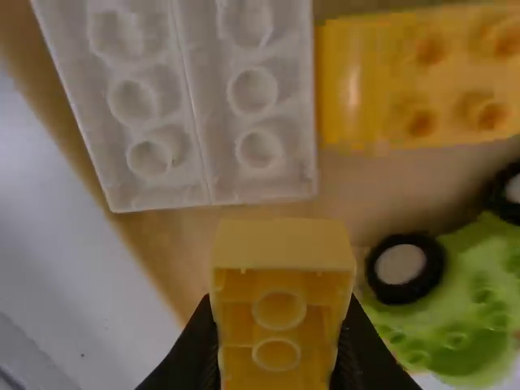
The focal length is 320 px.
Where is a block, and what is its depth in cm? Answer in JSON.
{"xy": [284, 272], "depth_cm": 6.8}
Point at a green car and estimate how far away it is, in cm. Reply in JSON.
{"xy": [441, 296], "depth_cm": 10.8}
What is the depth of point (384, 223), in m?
0.122
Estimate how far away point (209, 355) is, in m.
0.072
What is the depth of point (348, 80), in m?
0.081
